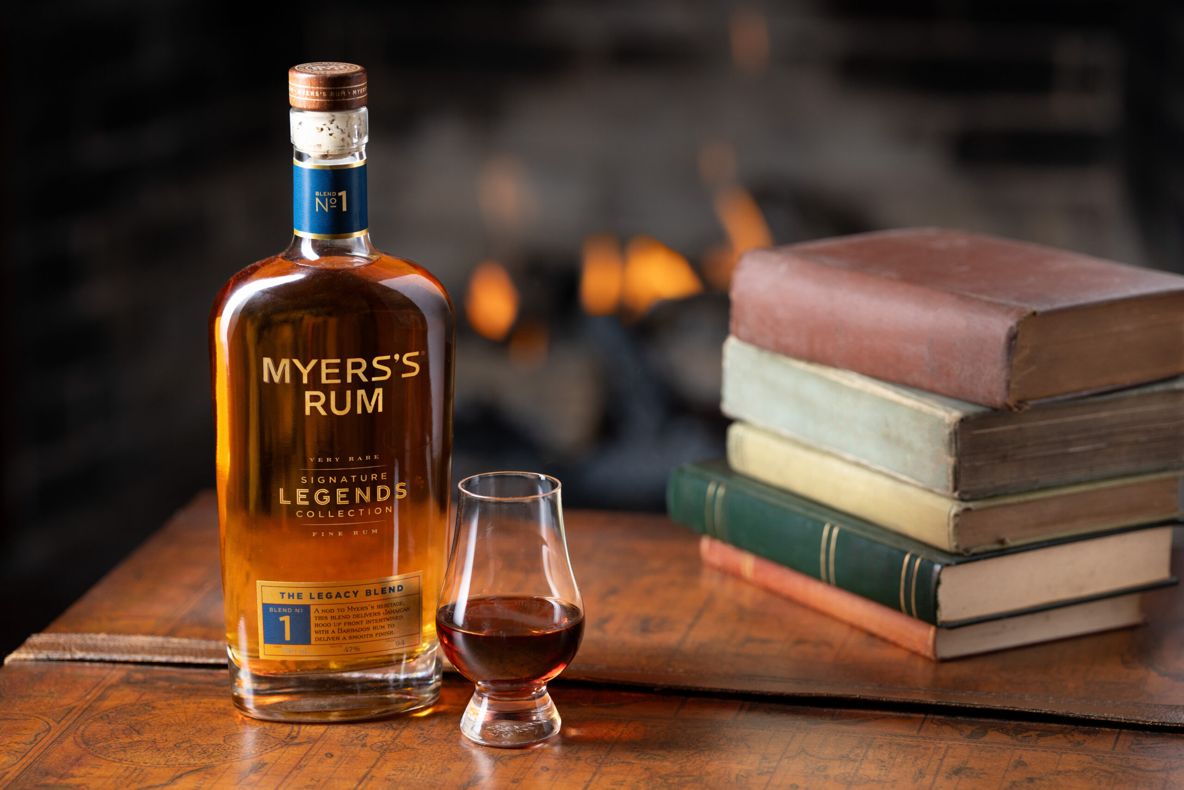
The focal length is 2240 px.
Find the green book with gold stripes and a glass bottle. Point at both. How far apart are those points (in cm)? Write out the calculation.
Green book with gold stripes: pixel (915, 559), depth ≈ 104.0 cm
Glass bottle: pixel (333, 442), depth ≈ 96.4 cm
Gap across the image ≈ 26.7 cm
Depth gap = 104.0 - 96.4 = 7.6 cm
Straight-line distance = √(gap across the image² + depth gap²) = √(26.7² + 7.6²) = 27.8 cm
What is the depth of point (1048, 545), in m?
1.057
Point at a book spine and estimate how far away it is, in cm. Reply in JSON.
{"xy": [875, 326], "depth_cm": 106.7}
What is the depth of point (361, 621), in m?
0.973
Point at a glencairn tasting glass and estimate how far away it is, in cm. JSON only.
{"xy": [509, 604], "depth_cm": 95.8}
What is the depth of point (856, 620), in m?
1.089
